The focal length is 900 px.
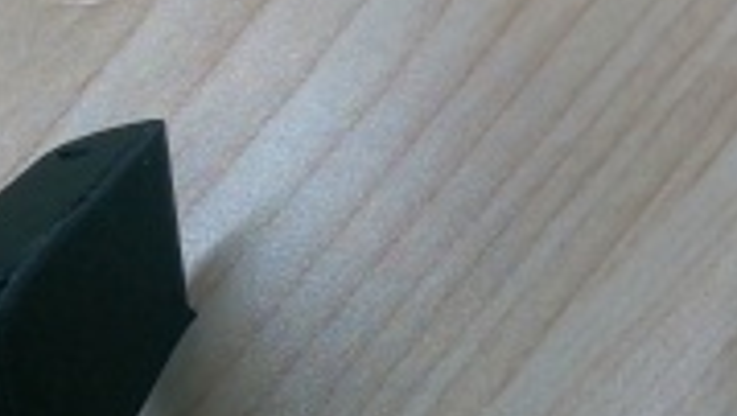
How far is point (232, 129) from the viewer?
11.5 cm

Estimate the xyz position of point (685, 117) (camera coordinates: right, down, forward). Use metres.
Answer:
(0.041, -0.012, 0.110)

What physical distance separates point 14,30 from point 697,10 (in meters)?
0.092

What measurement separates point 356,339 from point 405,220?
0.61 inches

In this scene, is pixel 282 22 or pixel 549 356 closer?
pixel 549 356

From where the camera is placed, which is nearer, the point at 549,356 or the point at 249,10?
the point at 549,356

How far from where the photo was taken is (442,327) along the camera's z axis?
10.3 centimetres

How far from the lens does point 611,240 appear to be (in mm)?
105

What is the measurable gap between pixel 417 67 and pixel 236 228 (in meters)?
0.031

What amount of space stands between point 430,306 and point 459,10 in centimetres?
4.2

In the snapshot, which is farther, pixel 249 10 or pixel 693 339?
pixel 249 10

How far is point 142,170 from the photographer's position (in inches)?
3.33

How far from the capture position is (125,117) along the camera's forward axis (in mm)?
117

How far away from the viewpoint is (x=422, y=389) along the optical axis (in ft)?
0.329

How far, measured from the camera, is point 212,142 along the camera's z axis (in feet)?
0.377

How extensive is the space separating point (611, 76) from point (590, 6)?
0.011m

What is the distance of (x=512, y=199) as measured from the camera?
108mm

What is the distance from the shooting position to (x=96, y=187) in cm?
7.8

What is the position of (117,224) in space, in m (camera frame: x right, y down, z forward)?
(-0.021, 0.001, 0.080)

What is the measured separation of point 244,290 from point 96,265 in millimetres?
32

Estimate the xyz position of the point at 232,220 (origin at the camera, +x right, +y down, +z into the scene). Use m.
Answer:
(-0.016, 0.001, 0.110)
